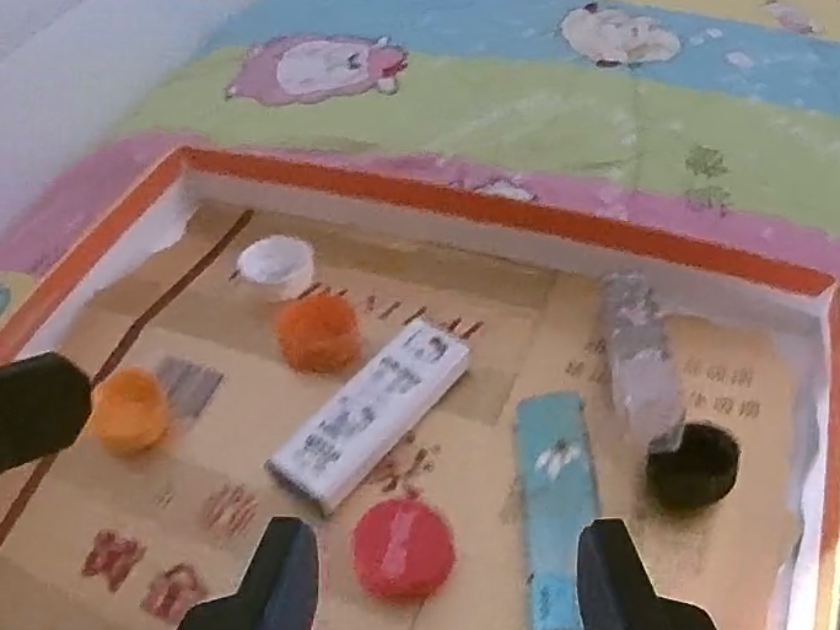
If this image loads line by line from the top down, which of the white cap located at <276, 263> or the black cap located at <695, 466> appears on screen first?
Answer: the white cap
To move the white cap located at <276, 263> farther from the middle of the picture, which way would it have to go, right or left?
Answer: left
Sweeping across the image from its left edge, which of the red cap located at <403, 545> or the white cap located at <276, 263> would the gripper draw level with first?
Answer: the white cap
